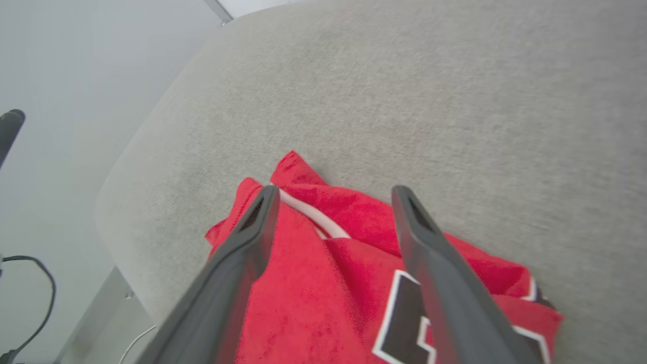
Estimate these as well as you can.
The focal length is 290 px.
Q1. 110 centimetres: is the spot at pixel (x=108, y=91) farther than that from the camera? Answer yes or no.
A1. no

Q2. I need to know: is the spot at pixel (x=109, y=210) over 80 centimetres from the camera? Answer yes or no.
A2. no

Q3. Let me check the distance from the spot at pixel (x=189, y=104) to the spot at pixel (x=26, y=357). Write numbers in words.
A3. ninety-seven centimetres

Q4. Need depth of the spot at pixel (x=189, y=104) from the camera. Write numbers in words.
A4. forty-six centimetres

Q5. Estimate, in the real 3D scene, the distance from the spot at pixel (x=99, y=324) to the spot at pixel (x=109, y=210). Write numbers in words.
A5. eighty centimetres

